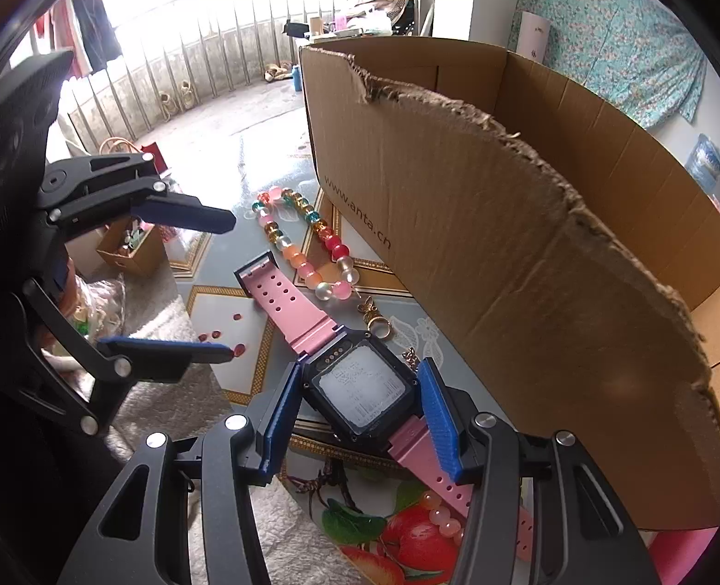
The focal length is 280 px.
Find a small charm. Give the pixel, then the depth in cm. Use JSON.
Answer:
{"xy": [378, 324], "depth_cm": 15.5}

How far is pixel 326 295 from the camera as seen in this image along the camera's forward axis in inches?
6.34

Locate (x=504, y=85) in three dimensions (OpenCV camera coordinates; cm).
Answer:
(14.4, -20.8, 19.9)

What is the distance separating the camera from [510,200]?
6.7 cm

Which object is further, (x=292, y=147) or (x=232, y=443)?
(x=292, y=147)

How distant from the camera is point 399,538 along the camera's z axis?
0.309 ft

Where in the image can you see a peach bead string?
(438, 515)

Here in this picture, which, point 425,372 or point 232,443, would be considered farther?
point 425,372

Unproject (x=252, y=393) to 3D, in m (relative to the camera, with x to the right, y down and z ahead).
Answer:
(-0.056, 0.053, 0.135)

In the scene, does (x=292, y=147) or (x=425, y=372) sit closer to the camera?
(x=425, y=372)

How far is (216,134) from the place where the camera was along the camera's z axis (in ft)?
4.165

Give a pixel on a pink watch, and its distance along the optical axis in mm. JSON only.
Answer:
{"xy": [362, 395], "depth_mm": 107}

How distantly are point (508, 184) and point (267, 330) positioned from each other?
137 millimetres

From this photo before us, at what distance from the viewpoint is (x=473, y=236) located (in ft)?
0.294

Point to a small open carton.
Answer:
(135, 255)

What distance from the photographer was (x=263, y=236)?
190mm

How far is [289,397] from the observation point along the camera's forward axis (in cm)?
9.4

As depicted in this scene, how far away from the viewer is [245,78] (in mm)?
1735

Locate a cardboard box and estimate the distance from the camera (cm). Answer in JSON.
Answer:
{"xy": [500, 224], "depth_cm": 7.5}

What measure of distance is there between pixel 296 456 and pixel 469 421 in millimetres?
87

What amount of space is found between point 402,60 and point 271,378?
21.6 centimetres

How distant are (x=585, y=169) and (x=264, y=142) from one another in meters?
0.321
